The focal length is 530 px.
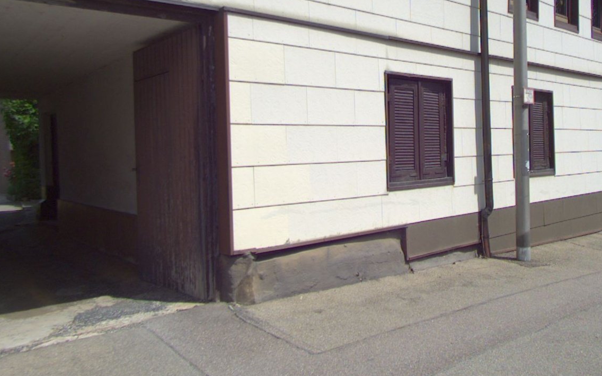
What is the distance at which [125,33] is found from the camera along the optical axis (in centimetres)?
526

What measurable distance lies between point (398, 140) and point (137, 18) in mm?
2844

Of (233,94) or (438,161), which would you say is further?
(438,161)

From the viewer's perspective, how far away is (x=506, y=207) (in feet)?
23.0

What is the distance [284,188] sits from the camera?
189 inches

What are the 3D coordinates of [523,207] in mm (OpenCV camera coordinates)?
(2794, 235, 6395)

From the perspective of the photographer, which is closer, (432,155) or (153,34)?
(153,34)

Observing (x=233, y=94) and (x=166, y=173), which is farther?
(x=166, y=173)

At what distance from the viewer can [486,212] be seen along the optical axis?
657cm

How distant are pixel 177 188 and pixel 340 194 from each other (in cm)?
155

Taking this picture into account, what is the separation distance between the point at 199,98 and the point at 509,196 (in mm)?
4541

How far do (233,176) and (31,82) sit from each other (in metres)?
5.43

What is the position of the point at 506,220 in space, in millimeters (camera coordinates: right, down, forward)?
(2799, 423, 6974)

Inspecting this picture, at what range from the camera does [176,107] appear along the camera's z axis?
16.0 ft

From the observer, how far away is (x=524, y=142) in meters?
6.33

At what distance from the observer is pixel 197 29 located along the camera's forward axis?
4536 mm

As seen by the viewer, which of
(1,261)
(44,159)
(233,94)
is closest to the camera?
(233,94)

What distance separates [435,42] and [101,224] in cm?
502

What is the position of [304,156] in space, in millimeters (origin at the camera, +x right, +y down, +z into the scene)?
(47, -287, 4944)

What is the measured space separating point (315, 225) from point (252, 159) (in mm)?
920

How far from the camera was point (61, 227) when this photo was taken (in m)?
9.35

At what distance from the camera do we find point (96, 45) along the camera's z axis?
578 centimetres

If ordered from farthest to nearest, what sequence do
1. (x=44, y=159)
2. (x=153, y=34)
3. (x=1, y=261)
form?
(x=44, y=159) → (x=1, y=261) → (x=153, y=34)
